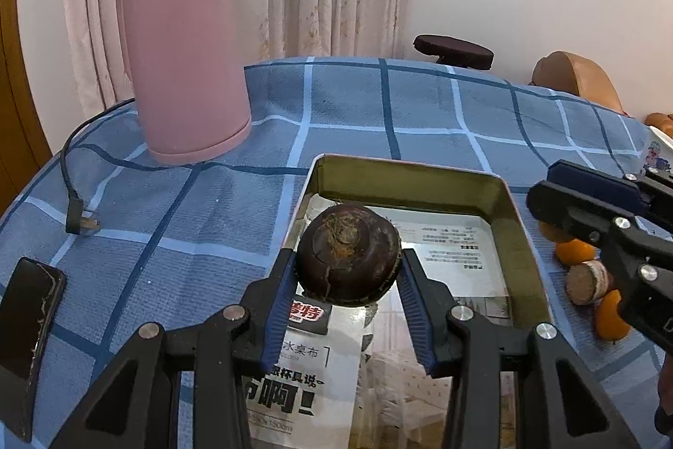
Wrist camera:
### Does the right half of the photo contain less or more of the open metal tin @ (516, 215) than the left half?
more

### From the camera's view, would pushing the dark brown round fruit @ (349, 253) on its right side make it slide toward the pink kettle?
yes

### To crop this photo so the dark brown round fruit @ (349, 253) stays in but the pink kettle is cut off, which side should I trim from, right or left?
left

### A list sorted from nearest to farthest from the camera puts the pink kettle before the dark brown round fruit @ (349, 253). Is that order correct or wrong?
wrong

### If the dark brown round fruit @ (349, 253) were put where the pink kettle is and the pink kettle where the dark brown round fruit @ (349, 253) is, would the pink kettle be moving away from the camera?
no

